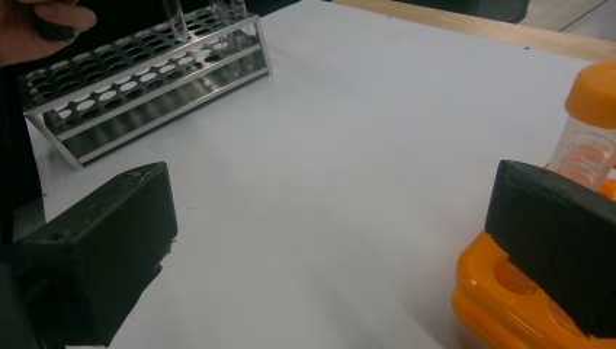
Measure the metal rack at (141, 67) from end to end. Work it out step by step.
True span: about 24.1 cm
Endpoints: (36, 127), (263, 42)
Span in pixels = sqrt((263 - 36)^2 + (127 - 42)^2) = 242 px
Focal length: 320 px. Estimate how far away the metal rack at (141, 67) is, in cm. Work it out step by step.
Distance from the camera = focal length * true span / span in pixels = 320 * 24.1 / 242 = 31.9 cm
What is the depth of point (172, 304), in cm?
20.2
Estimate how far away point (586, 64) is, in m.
0.311
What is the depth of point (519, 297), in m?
0.128
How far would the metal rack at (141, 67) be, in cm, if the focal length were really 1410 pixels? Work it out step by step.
Distance from the camera = focal length * true span / span in pixels = 1410 * 24.1 / 242 = 140.4 cm
